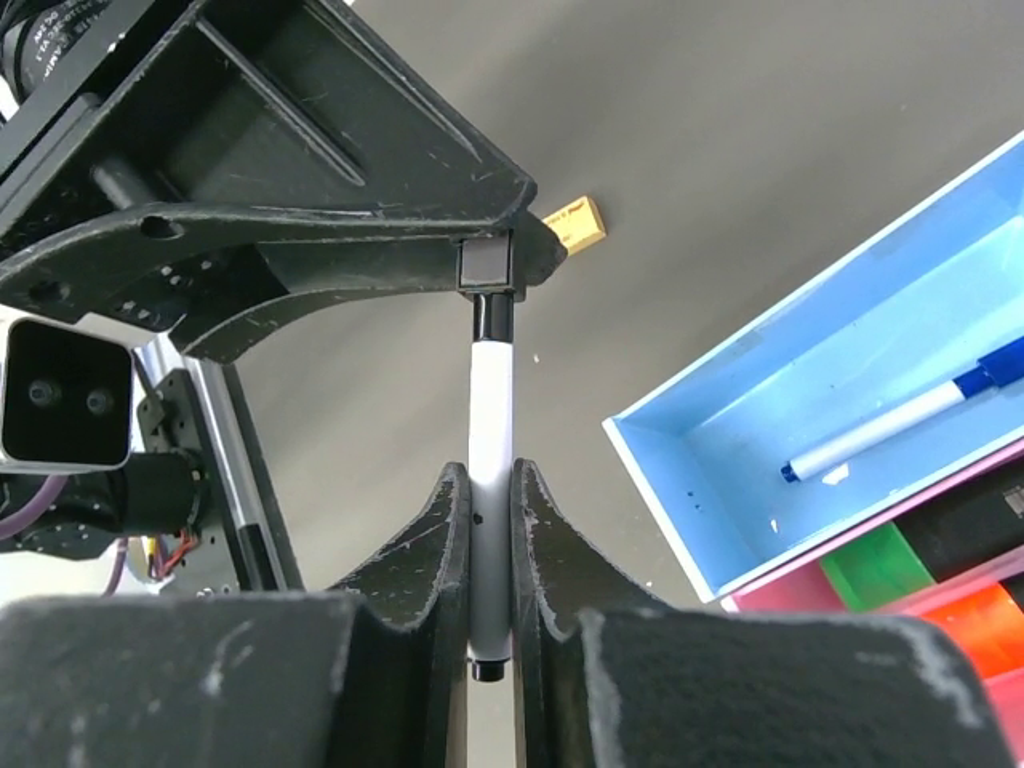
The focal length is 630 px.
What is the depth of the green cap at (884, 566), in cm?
23.2
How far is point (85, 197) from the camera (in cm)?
14.0
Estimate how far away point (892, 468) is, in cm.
24.9
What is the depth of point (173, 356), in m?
0.529
